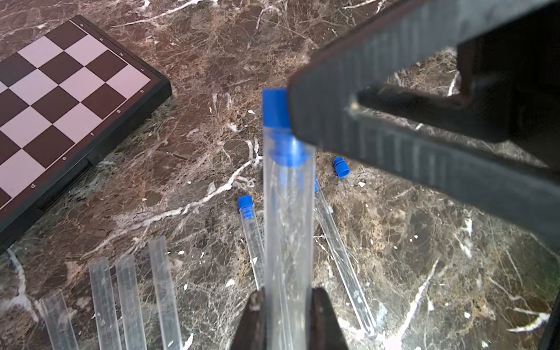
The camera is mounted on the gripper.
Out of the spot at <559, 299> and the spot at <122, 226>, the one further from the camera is the spot at <559, 299>.
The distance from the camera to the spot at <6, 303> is 254 millimeters.
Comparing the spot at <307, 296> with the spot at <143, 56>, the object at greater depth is the spot at <143, 56>.
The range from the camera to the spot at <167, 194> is 305 millimeters.
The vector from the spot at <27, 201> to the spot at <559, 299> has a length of 548 millimeters.
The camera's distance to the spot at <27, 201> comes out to 256 millimeters.
